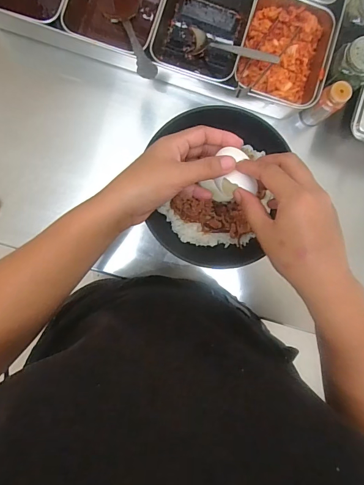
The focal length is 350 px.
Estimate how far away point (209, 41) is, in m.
0.42
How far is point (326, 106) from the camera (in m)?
0.44
